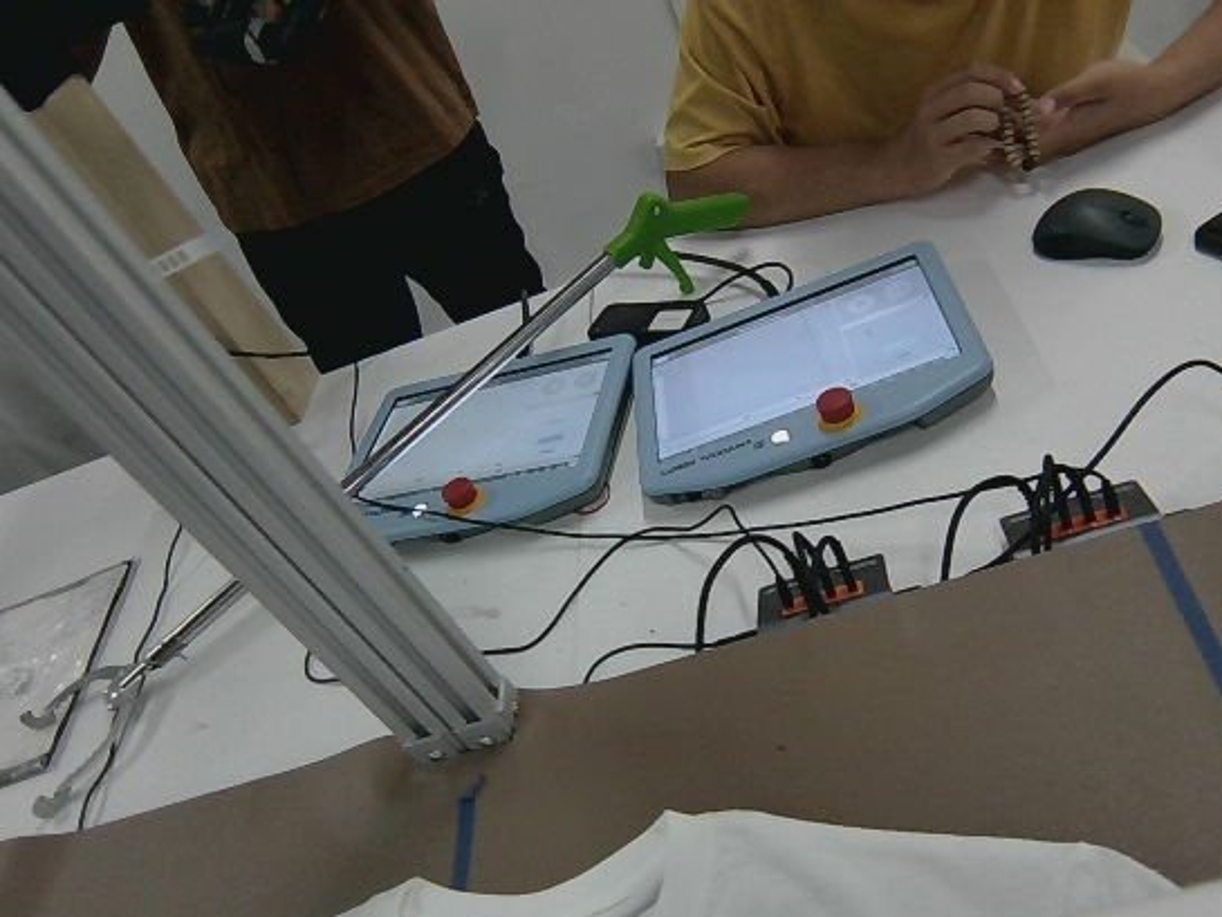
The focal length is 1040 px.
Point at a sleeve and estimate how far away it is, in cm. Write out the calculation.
Location: (725, 110)
Endpoints: (676, 85), (770, 85)
Apparent size = 770 - 676 = 94 px
Physical size: about 10.0 cm
Depth = focal length * physical size / apparent size = 1040 * 10.0 / 94 = 110.6 cm
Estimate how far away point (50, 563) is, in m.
1.180
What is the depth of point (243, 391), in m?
0.449
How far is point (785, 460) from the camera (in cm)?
81.0
